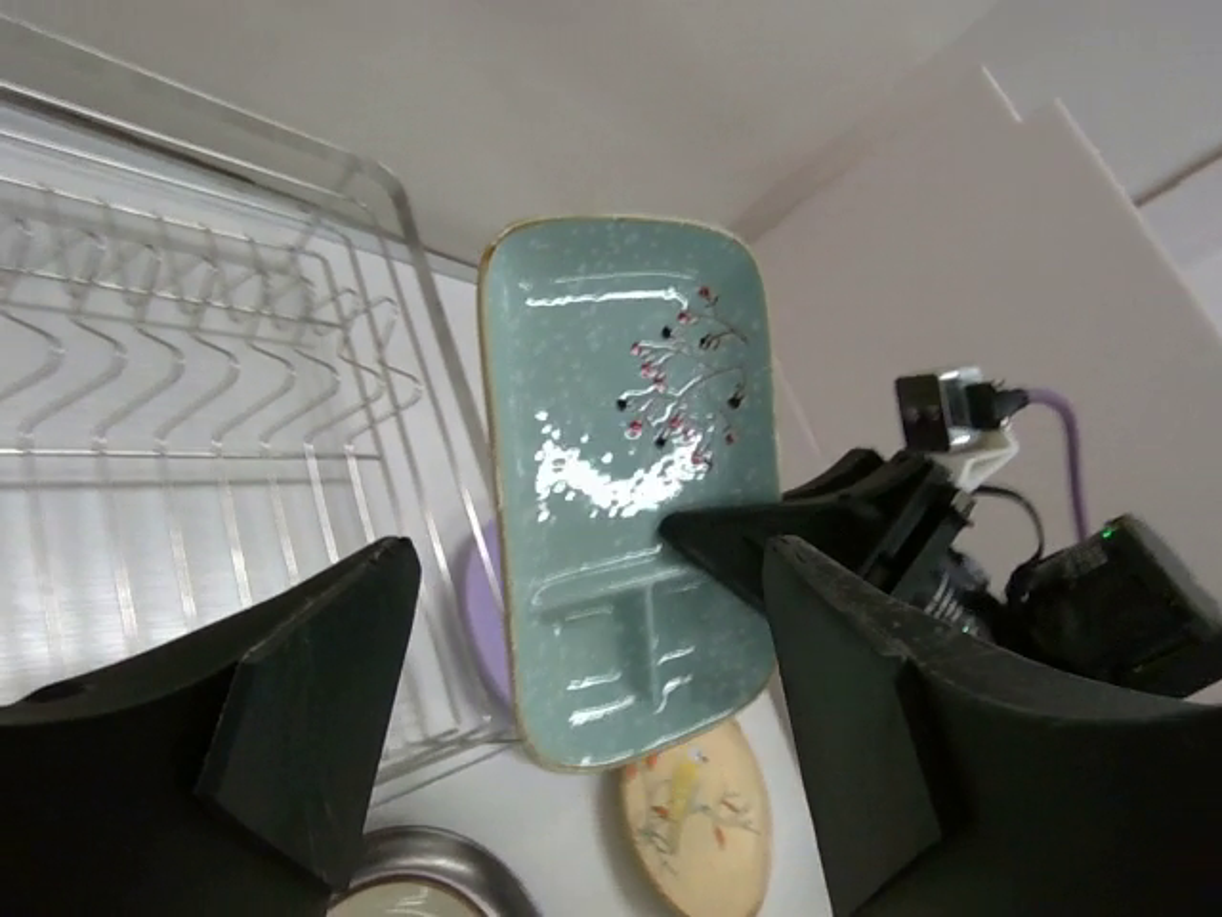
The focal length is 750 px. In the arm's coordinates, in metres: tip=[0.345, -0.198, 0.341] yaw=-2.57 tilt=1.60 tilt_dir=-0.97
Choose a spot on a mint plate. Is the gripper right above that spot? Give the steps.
Mint plate: pixel (621, 480)
Where the gripper would land: (49, 859)
Error right in the image ≈ 0.084 m
Error up in the image ≈ 0.111 m
Image right, in the arm's axes = (cos(yaw), sin(yaw)) = (cos(-2.57), sin(-2.57)) = (-0.841, -0.541)
Image up, in the arm's axes = (-sin(yaw), cos(yaw)) = (0.541, -0.841)
Move = error right × image right + error up × image up = 0.084 × (-0.841, -0.541) + 0.111 × (0.541, -0.841) = (-0.011, -0.139) m
Goal = tip + move = (0.345, -0.198) + (-0.011, -0.139) = (0.334, -0.337) m
Distance to move = √((-0.011)² + (-0.139)²) = 0.139 m
Lined up (within 0.02 m)? 0.139 ≥ 0.02, so no
